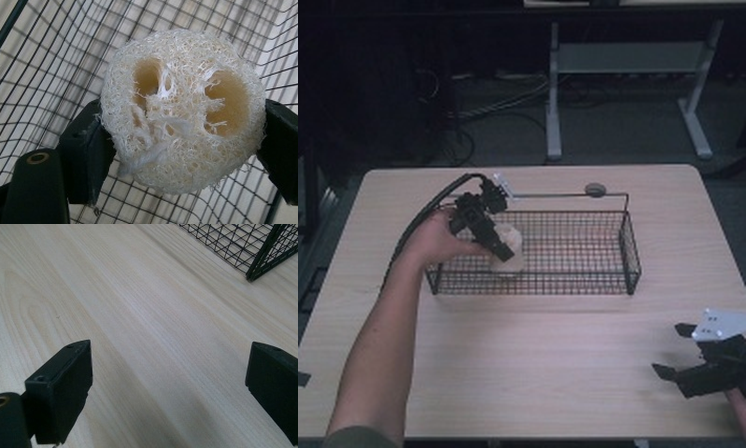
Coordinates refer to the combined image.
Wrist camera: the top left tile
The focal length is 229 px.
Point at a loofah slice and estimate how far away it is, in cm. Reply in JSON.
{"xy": [182, 109], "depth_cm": 7.8}
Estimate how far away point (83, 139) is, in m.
0.068
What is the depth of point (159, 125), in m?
0.077
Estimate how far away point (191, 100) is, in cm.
7.9
